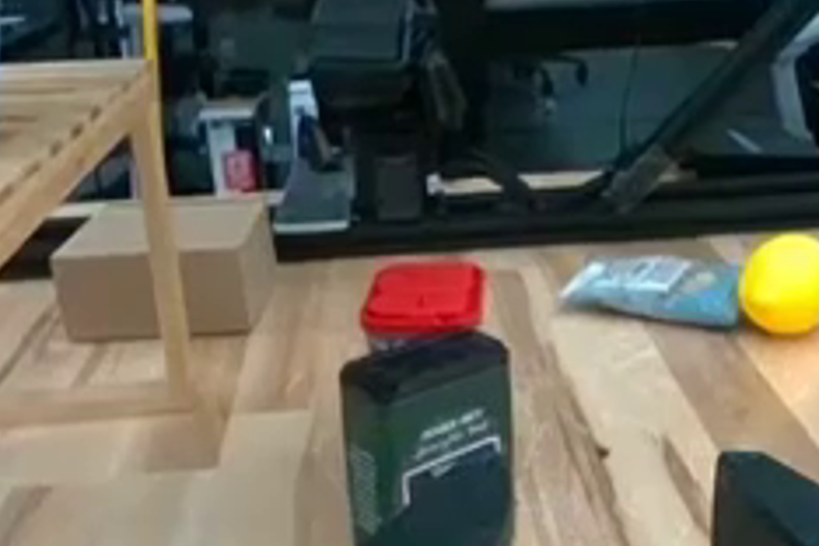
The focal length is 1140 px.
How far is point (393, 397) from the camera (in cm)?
38.6
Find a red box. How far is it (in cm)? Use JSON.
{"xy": [428, 295], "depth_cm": 47.0}
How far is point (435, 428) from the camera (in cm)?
39.6
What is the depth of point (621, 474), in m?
0.497
